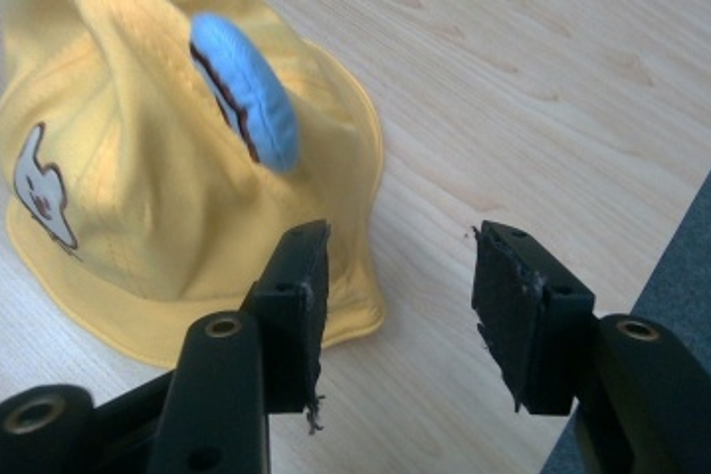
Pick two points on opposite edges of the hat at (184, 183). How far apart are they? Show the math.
Actual size ≈ 17.1 cm
Opposite edges: (8, 183), (377, 183)
Size in the image = 377 − 8 = 369 px
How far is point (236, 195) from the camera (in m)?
0.14
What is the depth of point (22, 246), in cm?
22.0
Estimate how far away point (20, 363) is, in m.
0.20
